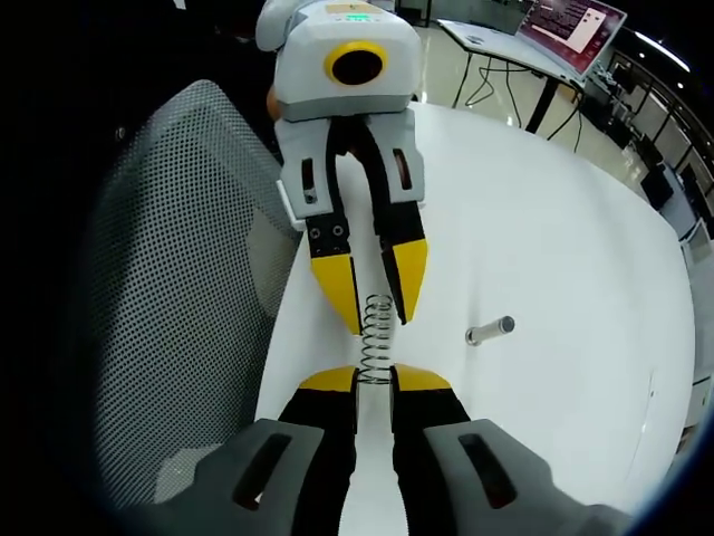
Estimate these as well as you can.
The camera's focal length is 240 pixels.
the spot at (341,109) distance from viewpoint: 10.8 centimetres.
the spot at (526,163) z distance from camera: 27.9 centimetres.
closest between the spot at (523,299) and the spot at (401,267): The spot at (401,267).
